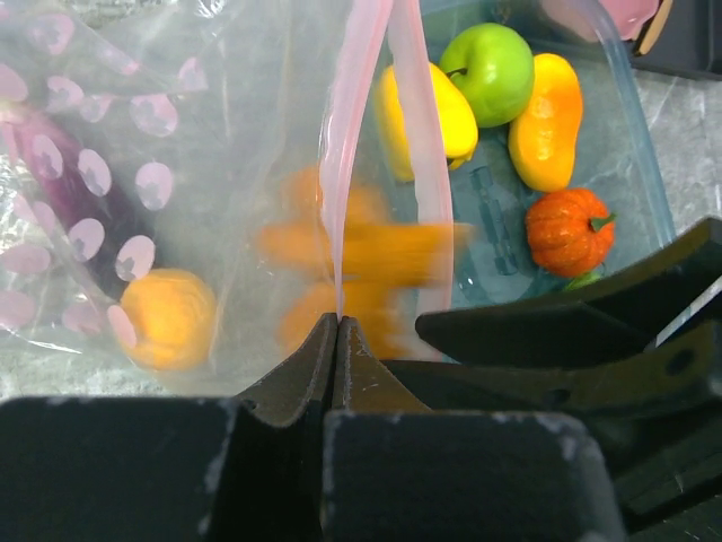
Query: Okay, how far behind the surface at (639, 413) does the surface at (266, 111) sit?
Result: roughly 25.3 cm
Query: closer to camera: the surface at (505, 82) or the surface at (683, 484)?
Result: the surface at (683, 484)
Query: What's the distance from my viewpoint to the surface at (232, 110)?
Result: roughly 34.5 cm
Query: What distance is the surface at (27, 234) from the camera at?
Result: roughly 30.3 cm
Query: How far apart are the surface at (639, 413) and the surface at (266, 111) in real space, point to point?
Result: roughly 33.2 cm
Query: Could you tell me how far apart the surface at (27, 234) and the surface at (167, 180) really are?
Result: roughly 10.0 cm
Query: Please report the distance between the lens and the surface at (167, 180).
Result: roughly 33.2 cm
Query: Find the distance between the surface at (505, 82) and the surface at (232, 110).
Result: roughly 21.4 cm
